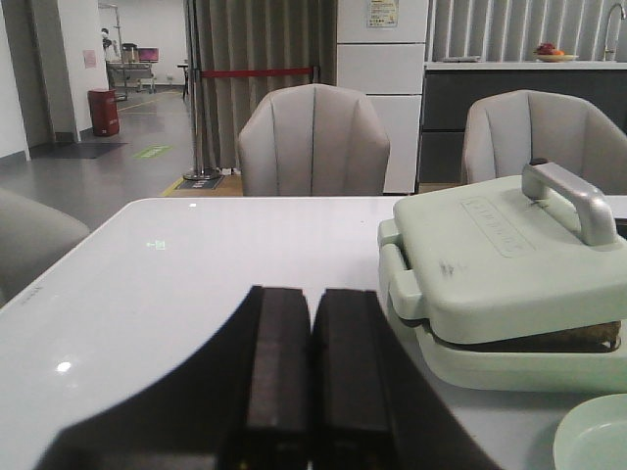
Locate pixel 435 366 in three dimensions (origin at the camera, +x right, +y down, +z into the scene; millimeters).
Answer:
(93, 118, 371)

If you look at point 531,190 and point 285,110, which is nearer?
point 531,190

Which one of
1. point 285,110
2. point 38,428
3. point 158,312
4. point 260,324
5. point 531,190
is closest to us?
point 260,324

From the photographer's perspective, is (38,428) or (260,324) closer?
(260,324)

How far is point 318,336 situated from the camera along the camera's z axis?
96mm

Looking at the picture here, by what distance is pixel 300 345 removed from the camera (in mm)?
92

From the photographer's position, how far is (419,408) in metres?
0.075

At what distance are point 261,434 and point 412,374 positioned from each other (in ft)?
0.093

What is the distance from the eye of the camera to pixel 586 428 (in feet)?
1.144

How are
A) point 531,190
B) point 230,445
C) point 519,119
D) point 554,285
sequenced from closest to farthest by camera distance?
point 230,445 < point 554,285 < point 531,190 < point 519,119

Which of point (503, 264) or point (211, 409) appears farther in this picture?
point (503, 264)

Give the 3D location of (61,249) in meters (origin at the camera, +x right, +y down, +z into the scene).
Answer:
(-0.384, 0.055, 0.735)

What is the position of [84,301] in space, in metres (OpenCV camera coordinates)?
(-0.266, 0.102, 0.561)

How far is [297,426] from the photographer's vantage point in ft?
0.234

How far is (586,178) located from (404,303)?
1.202 meters

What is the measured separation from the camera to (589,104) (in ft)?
4.556

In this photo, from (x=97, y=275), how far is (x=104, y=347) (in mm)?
178

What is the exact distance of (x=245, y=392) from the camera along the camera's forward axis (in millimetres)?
75

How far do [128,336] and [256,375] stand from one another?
0.456 meters

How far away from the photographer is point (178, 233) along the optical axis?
77.0 cm

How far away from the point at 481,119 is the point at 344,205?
65.2 cm

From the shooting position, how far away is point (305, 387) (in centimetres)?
8.1

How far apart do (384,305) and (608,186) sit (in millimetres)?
1075
